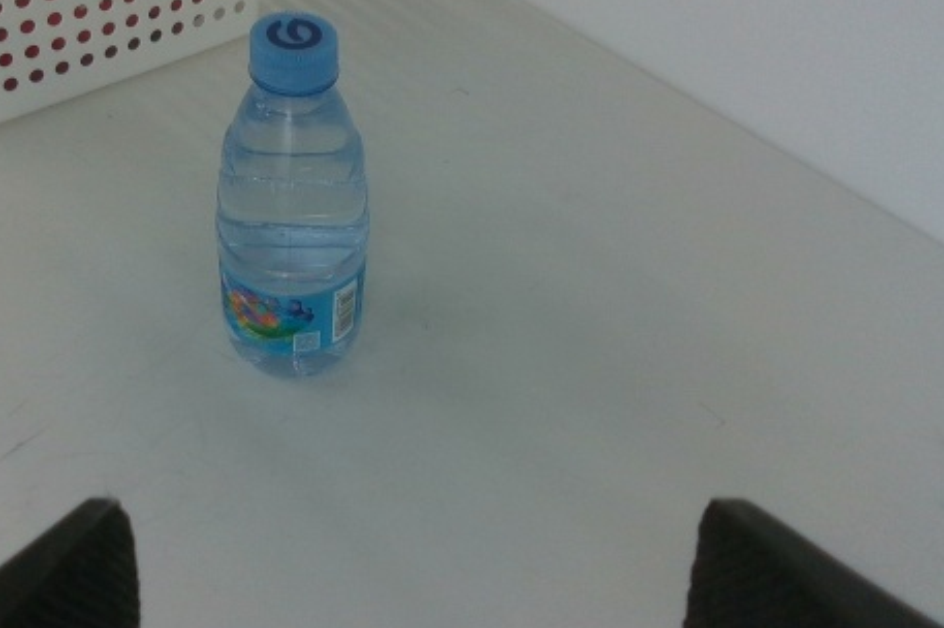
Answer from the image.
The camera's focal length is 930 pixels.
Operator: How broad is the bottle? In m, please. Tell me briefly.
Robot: About 0.058m, judging by the image.
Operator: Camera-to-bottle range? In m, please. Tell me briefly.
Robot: Somewhere near 0.352m.
